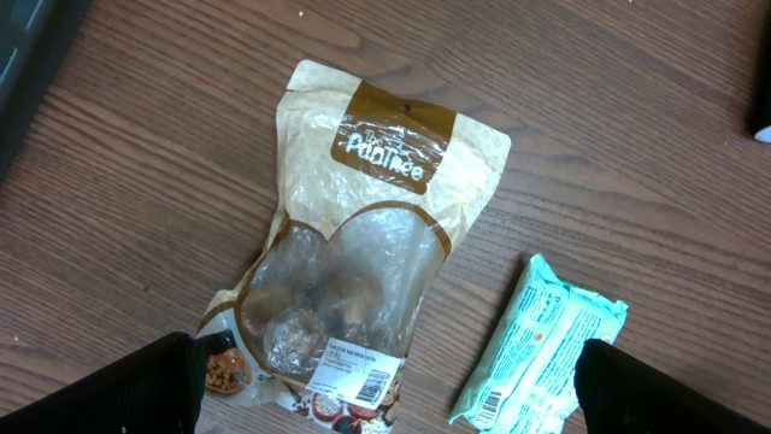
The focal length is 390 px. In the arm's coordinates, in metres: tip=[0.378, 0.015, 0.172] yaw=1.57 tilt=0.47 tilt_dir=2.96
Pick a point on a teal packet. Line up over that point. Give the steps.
Teal packet: pixel (518, 399)
Going straight down, the gripper lands at: (363, 274)
Offset right in the image ≈ 0.106 m
Offset up in the image ≈ -0.087 m
Image right, in the arm's axes = (cos(yaw), sin(yaw)) = (cos(1.57), sin(1.57)) = (0.001, 1.000)
Image up, in the arm's axes = (-sin(yaw), cos(yaw)) = (-1.000, 0.001)
Move = offset right × image right + offset up × image up = 0.106 × (0.001, 1.000) + (-0.087) × (-1.000, 0.001) = (0.087, 0.106) m
New position = tip + move = (0.378, 0.015) + (0.087, 0.106) = (0.465, 0.121) m
Distance to move = √(0.087² + 0.106²) = 0.137 m
Lined up before moving (within 0.02 m)? 0.137 ≥ 0.02, so no
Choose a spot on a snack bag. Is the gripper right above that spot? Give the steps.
Snack bag: pixel (392, 163)
Going straight down, the gripper lands at: (363, 274)
Offset right in the image ≈ 0.018 m
Offset up in the image ≈ 0.070 m
Image right, in the arm's axes = (cos(yaw), sin(yaw)) = (cos(1.57), sin(1.57)) = (0.001, 1.000)
Image up, in the arm's axes = (-sin(yaw), cos(yaw)) = (-1.000, 0.001)
Move = offset right × image right + offset up × image up = 0.018 × (0.001, 1.000) + 0.070 × (-1.000, 0.001) = (-0.070, 0.018) m
New position = tip + move = (0.378, 0.015) + (-0.070, 0.018) = (0.308, 0.033) m
Distance to move = √((-0.070)² + 0.018²) = 0.072 m
Lined up (within 0.02 m)? 0.072 ≥ 0.02, so no
